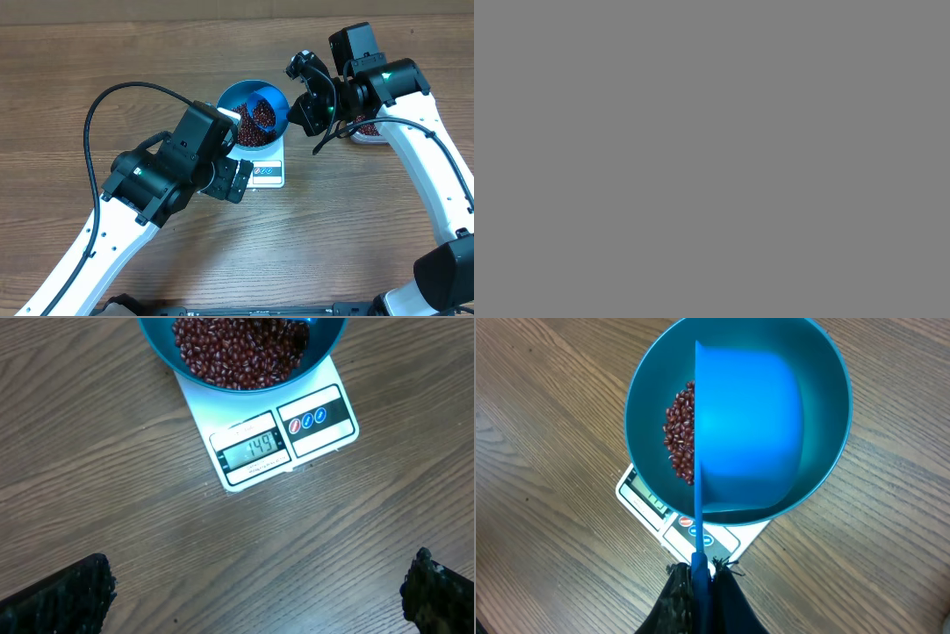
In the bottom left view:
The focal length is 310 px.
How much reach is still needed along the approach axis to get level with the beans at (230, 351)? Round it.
Approx. 0.22 m.
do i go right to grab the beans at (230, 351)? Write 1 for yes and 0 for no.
0
